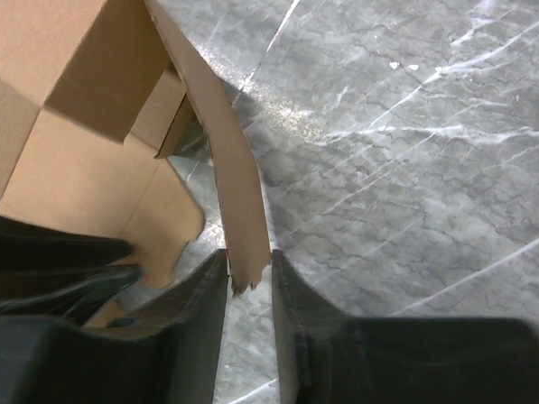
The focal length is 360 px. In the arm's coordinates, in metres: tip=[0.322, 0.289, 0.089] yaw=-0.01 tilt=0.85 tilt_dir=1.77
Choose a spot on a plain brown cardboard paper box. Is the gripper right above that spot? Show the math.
Plain brown cardboard paper box: pixel (88, 68)
Going straight down, the gripper lands at: (281, 238)
Error right in the image ≈ -0.055 m
Error up in the image ≈ 0.073 m
Image right, in the arm's axes = (cos(yaw), sin(yaw)) = (cos(-0.01), sin(-0.01)) = (1.000, -0.010)
Image up, in the arm's axes = (-sin(yaw), cos(yaw)) = (0.010, 1.000)
Move = error right × image right + error up × image up = -0.055 × (1.000, -0.010) + 0.073 × (0.010, 1.000) = (-0.054, 0.074) m
New position = tip + move = (0.322, 0.289) + (-0.054, 0.074) = (0.268, 0.363) m
Length of the move = √((-0.054)² + 0.074²) = 0.092 m
Lined up (within 0.02 m)? 0.092 ≥ 0.02, so no
